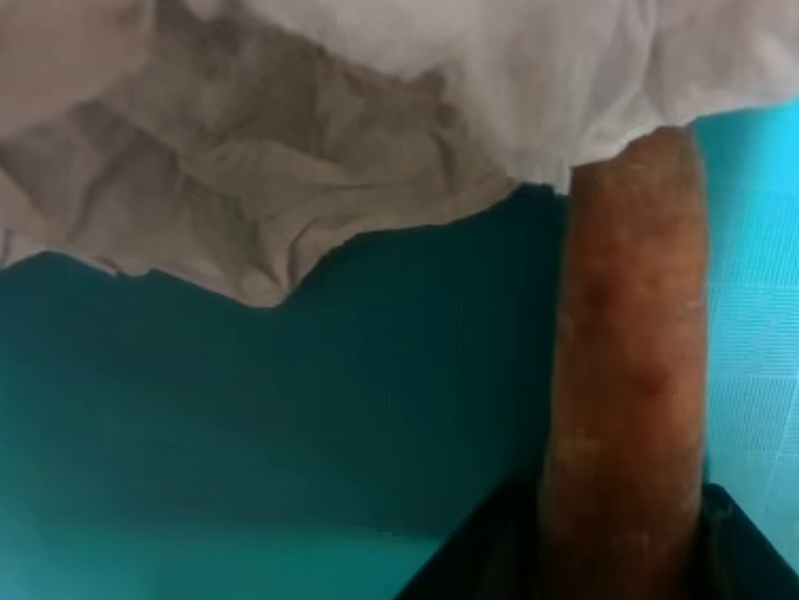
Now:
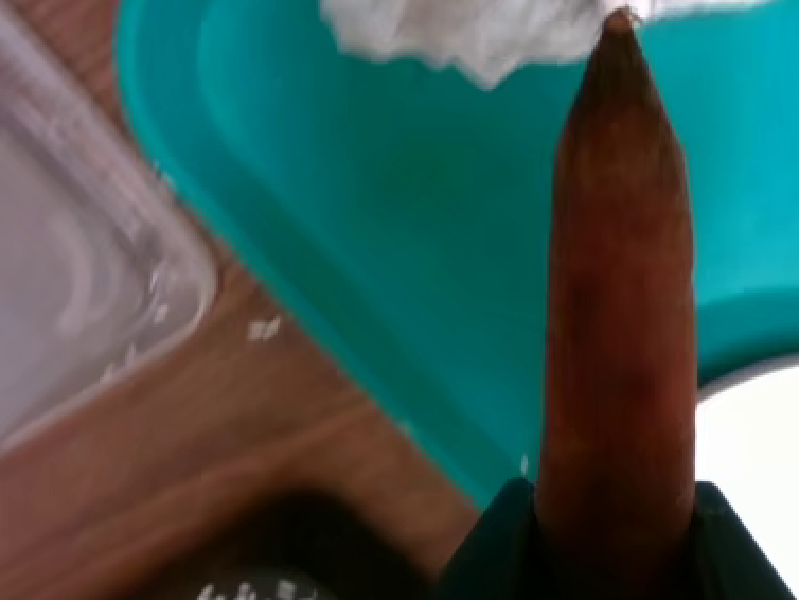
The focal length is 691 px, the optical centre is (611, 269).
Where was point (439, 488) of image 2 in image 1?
out of view
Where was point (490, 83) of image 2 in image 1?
[274, 306]
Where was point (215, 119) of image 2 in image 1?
out of view
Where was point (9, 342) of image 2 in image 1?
out of view
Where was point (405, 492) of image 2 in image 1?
out of view
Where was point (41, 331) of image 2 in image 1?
out of view
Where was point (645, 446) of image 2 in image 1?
moved
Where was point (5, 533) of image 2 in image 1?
out of view
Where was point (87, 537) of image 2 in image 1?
out of view
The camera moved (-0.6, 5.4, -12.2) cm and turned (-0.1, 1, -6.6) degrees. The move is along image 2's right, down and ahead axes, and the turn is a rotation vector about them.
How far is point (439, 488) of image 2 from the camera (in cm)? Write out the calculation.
In image 1: out of view, so can't triangulate
Estimated depth ≈ 27.0 cm
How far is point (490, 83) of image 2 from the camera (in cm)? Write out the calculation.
In image 1: (274, 306)
Lens distortion: small
Corrected for the turn = (274, 306) rotated by (0.1, -1, 6.6) degrees = (257, 265)
Parallax in x = 257 - 490 = -233 px
Pixels from centre = 257 - 611 = -354 px
Depth = (focal length · move right - pixels from centre · move ahead) / parallax = (691 · (-0.6) - (-354) · (-12.2)) / (-233) = (-414.6 - 4318.8) / (-233) = -4733.4 / (-233) = 20.3 cm
